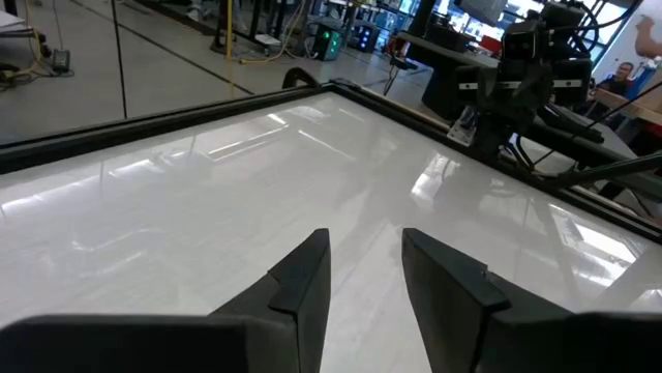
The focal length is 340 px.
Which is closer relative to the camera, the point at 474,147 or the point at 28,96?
the point at 474,147

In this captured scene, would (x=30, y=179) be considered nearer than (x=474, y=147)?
Yes

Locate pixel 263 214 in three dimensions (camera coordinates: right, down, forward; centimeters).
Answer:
(-6.8, 2.5, 32.3)

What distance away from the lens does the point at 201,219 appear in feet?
0.957

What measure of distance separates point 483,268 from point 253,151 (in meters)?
0.377

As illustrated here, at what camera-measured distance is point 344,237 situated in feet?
1.093

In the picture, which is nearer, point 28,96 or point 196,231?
point 196,231

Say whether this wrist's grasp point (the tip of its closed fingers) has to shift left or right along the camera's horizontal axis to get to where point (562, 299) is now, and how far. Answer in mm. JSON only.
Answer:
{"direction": "right", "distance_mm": 235}

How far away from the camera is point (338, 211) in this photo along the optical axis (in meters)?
0.369

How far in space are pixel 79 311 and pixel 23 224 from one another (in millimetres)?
89

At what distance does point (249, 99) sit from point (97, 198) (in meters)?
0.315

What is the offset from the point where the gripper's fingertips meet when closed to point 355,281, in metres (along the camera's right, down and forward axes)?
(0.008, 0.060, 0.178)

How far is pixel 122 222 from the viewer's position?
0.852 feet

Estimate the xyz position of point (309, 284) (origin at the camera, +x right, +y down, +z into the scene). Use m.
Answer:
(-0.005, 0.019, 0.069)

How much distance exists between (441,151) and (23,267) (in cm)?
59.5

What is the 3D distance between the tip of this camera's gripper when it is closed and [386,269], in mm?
215

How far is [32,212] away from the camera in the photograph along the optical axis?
24.0 cm

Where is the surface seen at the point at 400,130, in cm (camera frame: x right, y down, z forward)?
(13.3, -11.8, 66.6)

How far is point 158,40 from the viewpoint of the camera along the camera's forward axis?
3142 millimetres

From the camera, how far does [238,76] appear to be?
113.22 inches

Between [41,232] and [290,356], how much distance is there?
0.263 metres

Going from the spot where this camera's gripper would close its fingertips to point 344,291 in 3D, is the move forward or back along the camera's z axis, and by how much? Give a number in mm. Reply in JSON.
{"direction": "forward", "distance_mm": 165}

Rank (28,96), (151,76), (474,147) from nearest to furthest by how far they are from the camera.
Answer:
(474,147), (28,96), (151,76)

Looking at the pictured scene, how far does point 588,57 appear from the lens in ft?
1.539

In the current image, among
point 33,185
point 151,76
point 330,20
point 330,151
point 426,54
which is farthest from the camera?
point 330,20

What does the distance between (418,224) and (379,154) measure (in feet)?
0.556

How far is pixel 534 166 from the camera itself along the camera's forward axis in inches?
26.45
